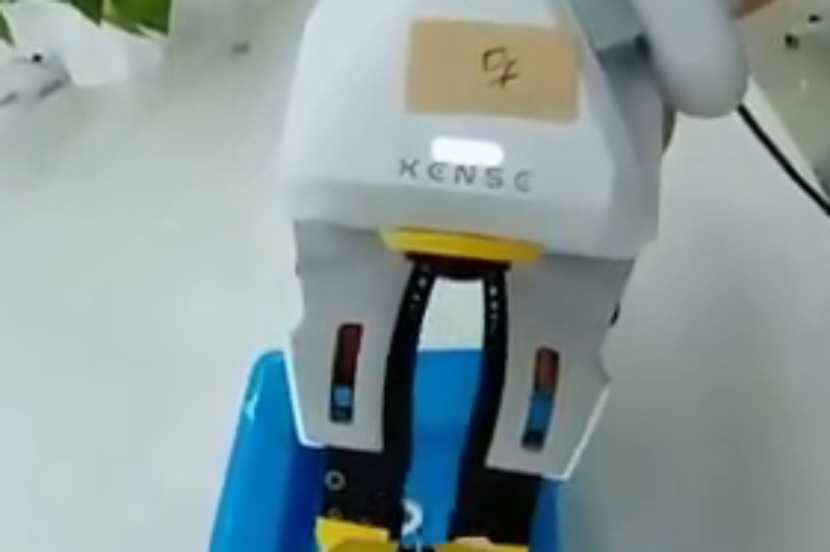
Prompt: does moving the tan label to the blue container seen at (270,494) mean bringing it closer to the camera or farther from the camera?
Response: farther

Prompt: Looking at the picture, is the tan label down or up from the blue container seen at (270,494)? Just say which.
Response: up

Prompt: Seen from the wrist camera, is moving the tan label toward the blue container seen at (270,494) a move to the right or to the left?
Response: left

